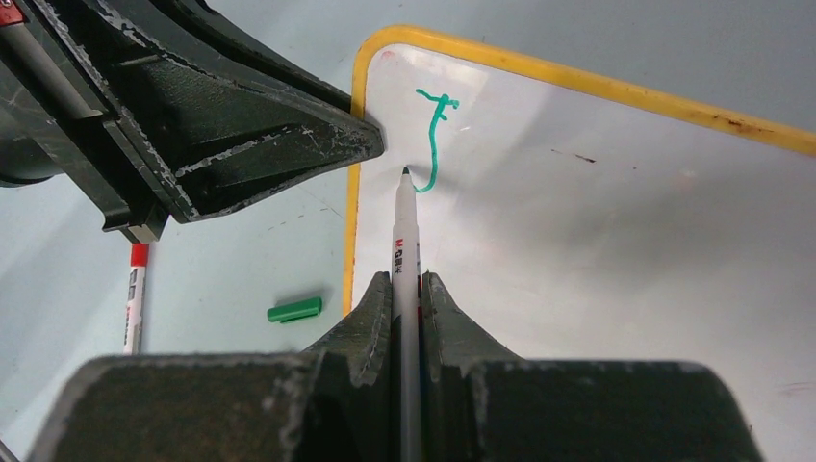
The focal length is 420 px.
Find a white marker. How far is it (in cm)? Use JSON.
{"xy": [406, 230], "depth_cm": 15.2}
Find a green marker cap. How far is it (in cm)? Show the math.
Position in the image: (293, 312)
Edge pixels: (267, 318), (322, 305)
Span in the image = √((322 - 267)² + (318 - 305)²) = 57 px
Physical span ≈ 4.3 cm
Depth = focal length × physical span / span in the image = 420 × 4.3 / 57 = 31.7 cm
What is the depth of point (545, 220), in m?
0.176
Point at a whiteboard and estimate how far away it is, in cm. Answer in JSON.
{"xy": [619, 220], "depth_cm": 16.4}
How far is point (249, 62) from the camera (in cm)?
15.8
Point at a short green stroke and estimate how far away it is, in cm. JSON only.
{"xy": [443, 100], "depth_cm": 15.9}
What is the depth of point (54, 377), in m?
0.333
